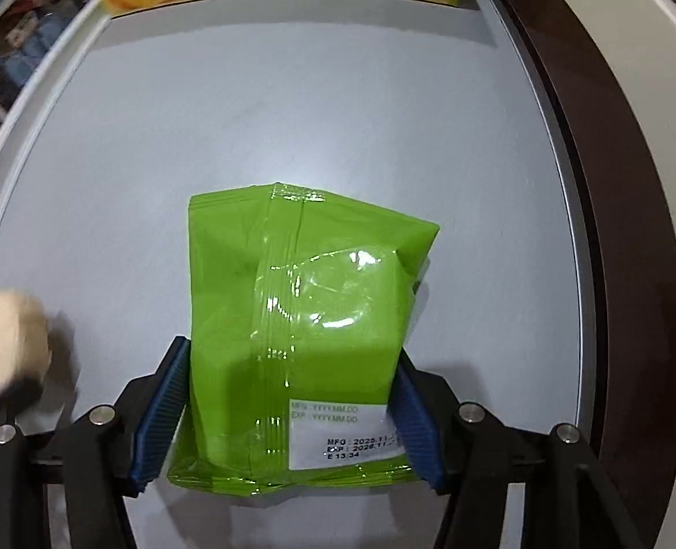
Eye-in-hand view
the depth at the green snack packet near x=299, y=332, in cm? 9.6 cm
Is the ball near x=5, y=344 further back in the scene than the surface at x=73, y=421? No
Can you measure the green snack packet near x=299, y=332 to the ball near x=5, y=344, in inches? 4.7 in
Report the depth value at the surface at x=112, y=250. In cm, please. 14.6 cm
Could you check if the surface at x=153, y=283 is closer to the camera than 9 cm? No
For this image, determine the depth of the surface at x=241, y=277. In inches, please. 4.2 in
